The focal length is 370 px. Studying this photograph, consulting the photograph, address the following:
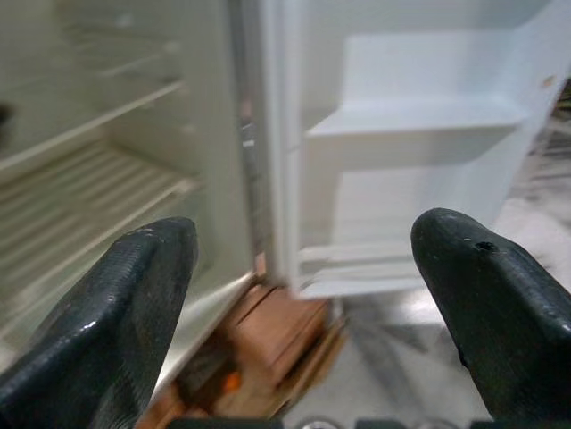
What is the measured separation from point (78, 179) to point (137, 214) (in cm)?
15.8

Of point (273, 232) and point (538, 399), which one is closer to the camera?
point (538, 399)

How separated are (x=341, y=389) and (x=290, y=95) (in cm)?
71.7

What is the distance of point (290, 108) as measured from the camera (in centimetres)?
45.8

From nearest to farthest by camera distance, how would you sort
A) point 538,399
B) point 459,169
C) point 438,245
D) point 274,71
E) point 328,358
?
point 538,399
point 438,245
point 274,71
point 459,169
point 328,358

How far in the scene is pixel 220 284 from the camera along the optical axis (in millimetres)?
783

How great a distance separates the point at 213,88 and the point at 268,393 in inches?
26.51

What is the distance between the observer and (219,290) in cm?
77.4

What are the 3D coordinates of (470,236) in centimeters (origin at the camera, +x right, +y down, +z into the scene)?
(4.1, 0.5, 8.0)

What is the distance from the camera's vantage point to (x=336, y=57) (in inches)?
19.55

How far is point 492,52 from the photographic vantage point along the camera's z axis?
50.5cm

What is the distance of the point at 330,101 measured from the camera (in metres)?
0.531

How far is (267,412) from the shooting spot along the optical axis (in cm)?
80.5

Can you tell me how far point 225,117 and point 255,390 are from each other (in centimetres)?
63.1

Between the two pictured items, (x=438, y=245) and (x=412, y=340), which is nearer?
(x=438, y=245)

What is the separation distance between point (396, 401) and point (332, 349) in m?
0.188

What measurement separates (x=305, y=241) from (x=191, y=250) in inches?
23.79

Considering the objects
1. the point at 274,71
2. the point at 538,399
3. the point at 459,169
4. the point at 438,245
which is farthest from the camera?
the point at 459,169

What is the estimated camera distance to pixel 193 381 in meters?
0.871

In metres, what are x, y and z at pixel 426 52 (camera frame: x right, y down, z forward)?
(0.193, -0.223, 0.499)

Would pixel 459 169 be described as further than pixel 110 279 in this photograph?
Yes

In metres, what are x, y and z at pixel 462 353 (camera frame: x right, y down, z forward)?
(0.039, 0.031, 0.081)

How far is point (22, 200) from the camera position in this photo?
23.39 inches
